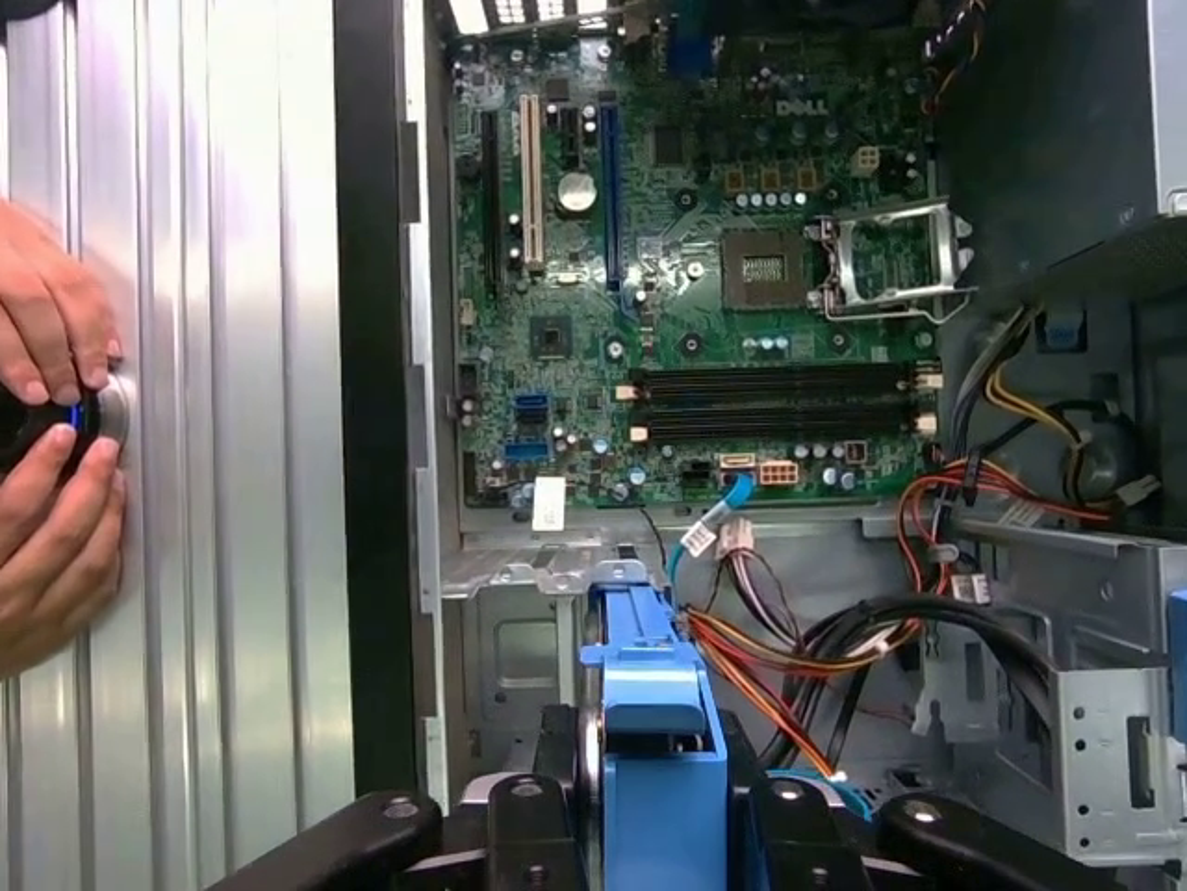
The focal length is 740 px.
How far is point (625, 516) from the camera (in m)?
0.377
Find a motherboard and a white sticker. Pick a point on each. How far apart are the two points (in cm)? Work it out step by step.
Motherboard: at (653, 351), depth ≈ 37.4 cm
White sticker: at (549, 487), depth ≈ 31.9 cm
Gap in the image plane ≈ 8.3 cm
Depth gap = 37.4 - 31.9 = 5.5 cm
Total distance = sqrt(gap in the image plane^2 + depth gap^2) = sqrt(8.3^2 + 5.5^2) = 10.0 cm
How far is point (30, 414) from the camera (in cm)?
35.0
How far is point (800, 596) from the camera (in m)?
0.383
